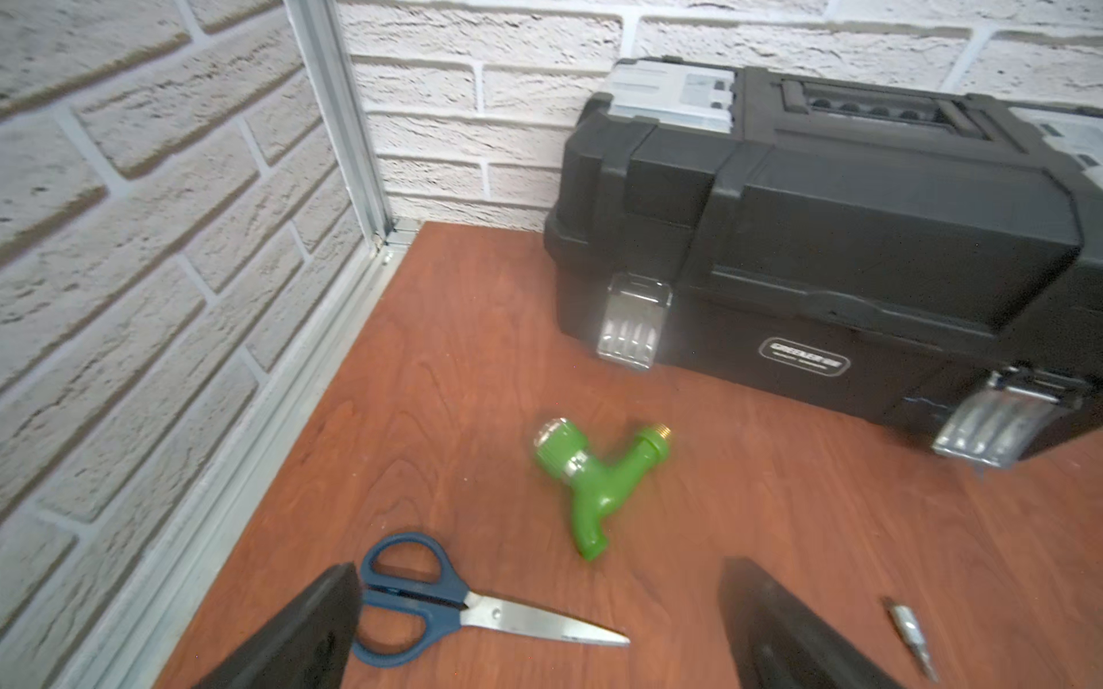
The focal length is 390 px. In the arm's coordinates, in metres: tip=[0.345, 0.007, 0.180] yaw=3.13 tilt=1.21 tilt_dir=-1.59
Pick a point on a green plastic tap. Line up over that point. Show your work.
Green plastic tap: at (603, 484)
Going straight down, the gripper lands at: (536, 664)
Gap right in the image ≈ 0.045 m
Gap up in the image ≈ 0.091 m
Image right, in the arm's axes = (cos(yaw), sin(yaw)) = (cos(3.13), sin(3.13)) = (-1.000, 0.012)
Image up, in the arm's axes = (-sin(yaw), cos(yaw)) = (-0.012, -1.000)
Move = gap right × image right + gap up × image up = 0.045 × (-1.000, 0.012) + 0.091 × (-0.012, -1.000) = (-0.046, -0.090) m
New position = tip + move = (0.345, 0.007) + (-0.046, -0.090) = (0.299, -0.083) m
Length of the move = √((-0.046)² + (-0.090)²) = 0.101 m
Lined up to begin with (within 0.02 m)? 0.101 ≥ 0.02, so no
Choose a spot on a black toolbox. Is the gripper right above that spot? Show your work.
Black toolbox: at (840, 245)
Going straight down, the gripper lands at: (536, 664)
Gap right in the image ≈ 0.183 m
Gap up in the image ≈ 0.179 m
Image right, in the arm's axes = (cos(yaw), sin(yaw)) = (cos(3.13), sin(3.13)) = (-1.000, 0.012)
Image up, in the arm's axes = (-sin(yaw), cos(yaw)) = (-0.012, -1.000)
Move = gap right × image right + gap up × image up = 0.183 × (-1.000, 0.012) + 0.179 × (-0.012, -1.000) = (-0.185, -0.177) m
New position = tip + move = (0.345, 0.007) + (-0.185, -0.177) = (0.160, -0.170) m
Length of the move = √((-0.185)² + (-0.177)²) = 0.256 m
Lined up (within 0.02 m)? 0.256 ≥ 0.02, so no
